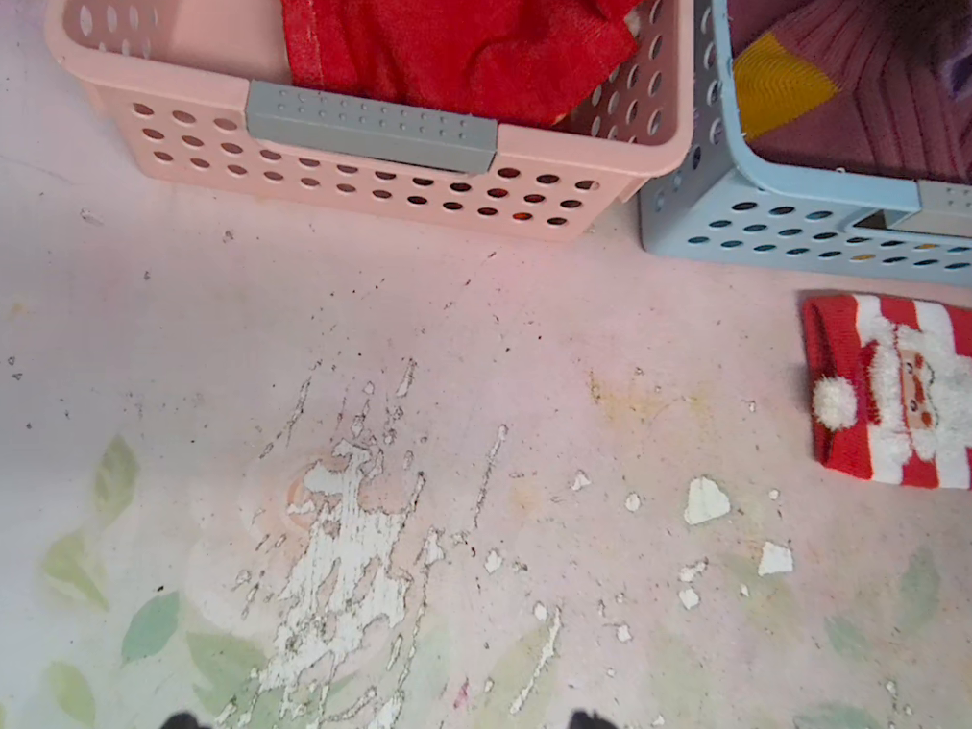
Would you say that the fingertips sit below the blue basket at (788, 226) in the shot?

yes

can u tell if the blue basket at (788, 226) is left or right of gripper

right

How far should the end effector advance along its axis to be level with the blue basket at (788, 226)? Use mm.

186 mm

